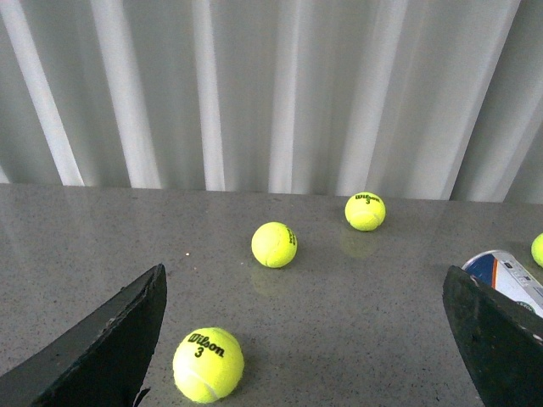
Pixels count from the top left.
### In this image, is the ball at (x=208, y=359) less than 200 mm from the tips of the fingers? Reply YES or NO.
NO

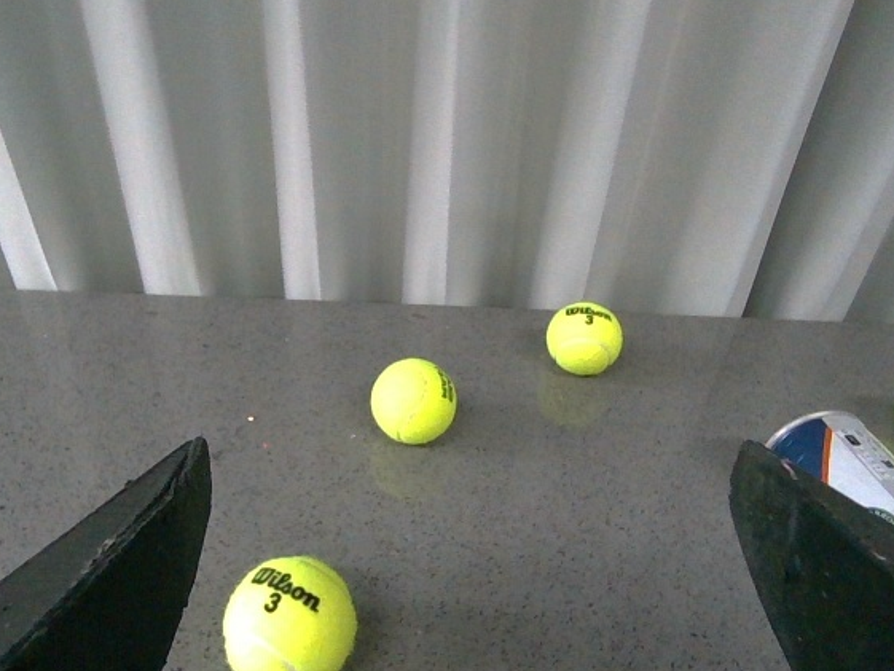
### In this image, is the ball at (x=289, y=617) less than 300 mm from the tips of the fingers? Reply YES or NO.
YES

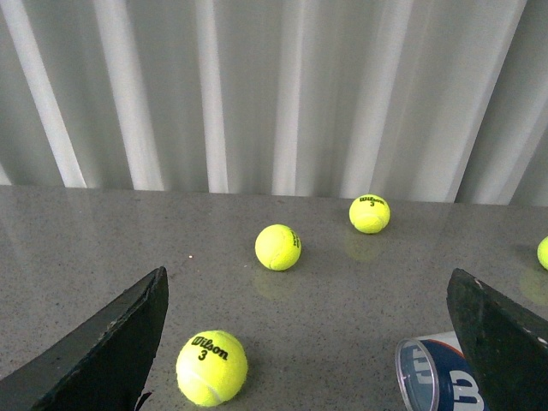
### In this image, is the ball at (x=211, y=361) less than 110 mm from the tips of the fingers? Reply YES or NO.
NO

